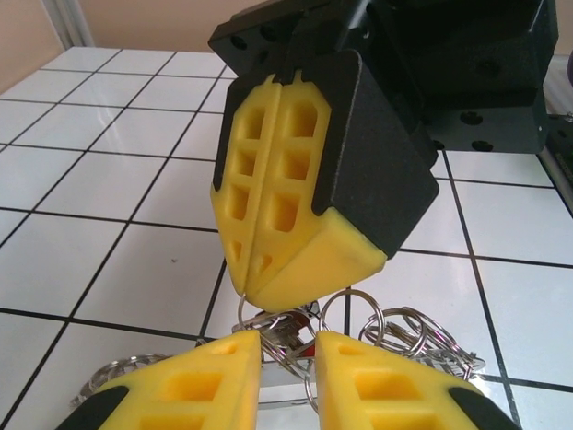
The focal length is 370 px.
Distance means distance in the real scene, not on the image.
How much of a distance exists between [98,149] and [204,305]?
25.6cm

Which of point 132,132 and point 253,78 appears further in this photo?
point 132,132

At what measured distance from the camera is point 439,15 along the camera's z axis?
0.097 metres

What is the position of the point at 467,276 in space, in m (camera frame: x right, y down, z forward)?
(0.142, 0.049, 0.286)

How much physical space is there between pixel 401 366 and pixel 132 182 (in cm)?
35.5

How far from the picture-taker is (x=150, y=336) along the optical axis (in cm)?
25.3

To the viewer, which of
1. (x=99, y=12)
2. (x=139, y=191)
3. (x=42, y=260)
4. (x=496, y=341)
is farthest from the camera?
(x=99, y=12)

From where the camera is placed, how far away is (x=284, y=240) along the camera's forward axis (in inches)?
3.71

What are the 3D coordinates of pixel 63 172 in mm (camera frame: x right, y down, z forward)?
(-239, -45, 385)

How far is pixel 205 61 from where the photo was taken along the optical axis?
588 mm

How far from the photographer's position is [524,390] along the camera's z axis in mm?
226

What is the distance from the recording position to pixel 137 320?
0.859 feet

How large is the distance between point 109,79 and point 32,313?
40.1 cm

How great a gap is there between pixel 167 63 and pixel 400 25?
563 millimetres

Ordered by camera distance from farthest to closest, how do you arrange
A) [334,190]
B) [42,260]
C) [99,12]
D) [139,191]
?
[99,12]
[139,191]
[42,260]
[334,190]

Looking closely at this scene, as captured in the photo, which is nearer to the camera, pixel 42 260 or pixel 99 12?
pixel 42 260

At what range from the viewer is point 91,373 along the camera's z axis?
9.24 inches

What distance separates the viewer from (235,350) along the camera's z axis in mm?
81

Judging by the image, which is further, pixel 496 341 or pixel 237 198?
pixel 496 341

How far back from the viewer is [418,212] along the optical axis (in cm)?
11.3

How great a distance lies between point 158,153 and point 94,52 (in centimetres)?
35.1

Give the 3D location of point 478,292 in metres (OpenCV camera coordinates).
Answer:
(0.146, 0.059, 0.276)

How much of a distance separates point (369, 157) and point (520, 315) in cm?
24.2
